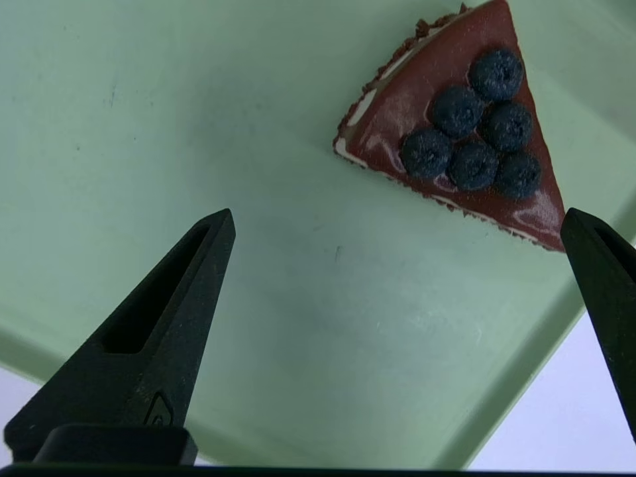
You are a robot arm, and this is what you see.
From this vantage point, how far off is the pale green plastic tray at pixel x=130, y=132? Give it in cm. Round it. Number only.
18
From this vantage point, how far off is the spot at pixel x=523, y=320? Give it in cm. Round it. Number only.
20
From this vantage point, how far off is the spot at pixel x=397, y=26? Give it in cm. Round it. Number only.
17
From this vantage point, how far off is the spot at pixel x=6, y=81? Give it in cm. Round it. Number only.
18
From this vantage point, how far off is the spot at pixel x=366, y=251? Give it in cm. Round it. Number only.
19
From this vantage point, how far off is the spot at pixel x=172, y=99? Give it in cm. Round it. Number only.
18
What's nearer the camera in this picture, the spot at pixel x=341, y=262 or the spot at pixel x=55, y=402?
spot at pixel x=55, y=402
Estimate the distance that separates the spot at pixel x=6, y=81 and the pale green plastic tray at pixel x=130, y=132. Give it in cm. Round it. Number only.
5
